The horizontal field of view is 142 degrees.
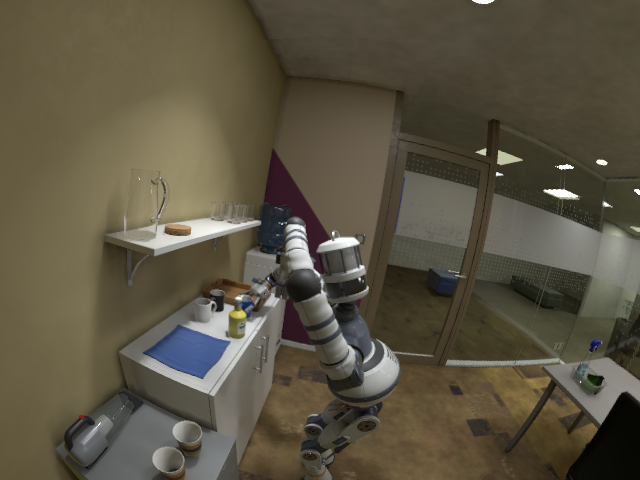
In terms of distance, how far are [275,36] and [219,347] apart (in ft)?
6.307

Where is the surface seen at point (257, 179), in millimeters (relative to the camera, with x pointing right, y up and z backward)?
(-501, 485, -1991)

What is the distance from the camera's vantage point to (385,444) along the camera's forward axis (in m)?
1.319

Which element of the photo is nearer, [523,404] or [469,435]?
[469,435]

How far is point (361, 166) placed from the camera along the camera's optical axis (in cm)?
213.7

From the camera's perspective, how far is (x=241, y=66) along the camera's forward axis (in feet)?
4.037

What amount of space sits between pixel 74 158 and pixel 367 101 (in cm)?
217.9

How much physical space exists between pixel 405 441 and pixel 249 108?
98.94 inches

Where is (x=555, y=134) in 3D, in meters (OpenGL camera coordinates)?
(2.298, 1.030, -1.618)

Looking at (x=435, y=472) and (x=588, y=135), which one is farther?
(x=588, y=135)

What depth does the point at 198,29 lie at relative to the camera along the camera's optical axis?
75.4 centimetres

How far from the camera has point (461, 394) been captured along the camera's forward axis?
185.1 centimetres

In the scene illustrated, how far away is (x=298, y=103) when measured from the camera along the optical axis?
210.4 centimetres

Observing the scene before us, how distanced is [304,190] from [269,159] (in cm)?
42.2

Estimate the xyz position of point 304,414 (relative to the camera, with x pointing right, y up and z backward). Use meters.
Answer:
(-0.111, -1.249, -1.554)

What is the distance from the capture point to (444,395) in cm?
185.2

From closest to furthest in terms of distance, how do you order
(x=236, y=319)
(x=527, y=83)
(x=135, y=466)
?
(x=135, y=466)
(x=236, y=319)
(x=527, y=83)

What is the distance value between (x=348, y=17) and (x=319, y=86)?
0.971 m

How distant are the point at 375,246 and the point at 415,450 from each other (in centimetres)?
168.4

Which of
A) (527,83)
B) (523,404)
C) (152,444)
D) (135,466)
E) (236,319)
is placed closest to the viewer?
(135,466)

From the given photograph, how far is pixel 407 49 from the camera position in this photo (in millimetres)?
1322

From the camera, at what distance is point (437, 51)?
1.240 metres

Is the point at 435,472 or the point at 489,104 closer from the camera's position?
the point at 435,472
